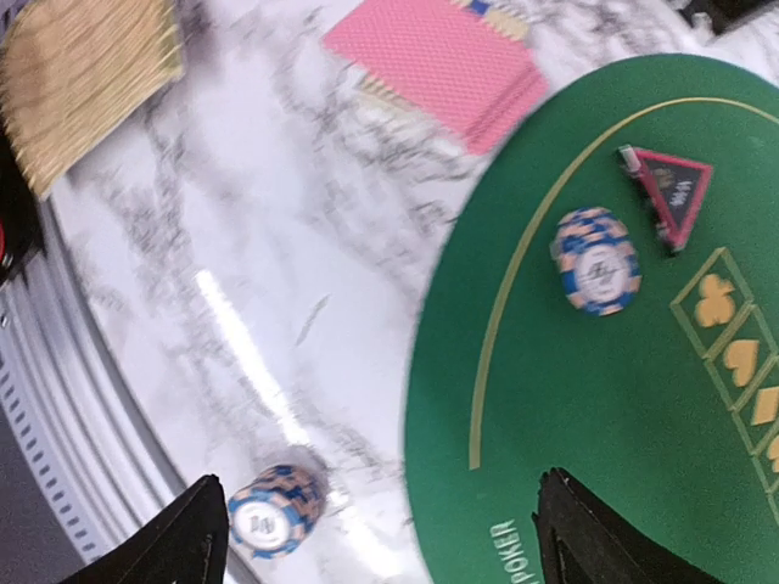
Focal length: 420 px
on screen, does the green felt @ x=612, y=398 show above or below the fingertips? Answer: above
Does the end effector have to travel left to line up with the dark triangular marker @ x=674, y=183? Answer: no
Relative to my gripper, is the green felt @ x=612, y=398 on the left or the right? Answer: right
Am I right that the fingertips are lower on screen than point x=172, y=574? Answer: no
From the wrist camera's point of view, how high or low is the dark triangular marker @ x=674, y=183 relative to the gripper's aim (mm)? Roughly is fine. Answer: up: 57 millimetres
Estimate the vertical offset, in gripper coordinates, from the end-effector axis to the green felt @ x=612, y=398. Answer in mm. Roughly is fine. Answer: down: 53 millimetres
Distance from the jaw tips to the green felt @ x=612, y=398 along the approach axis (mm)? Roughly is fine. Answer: 91 millimetres
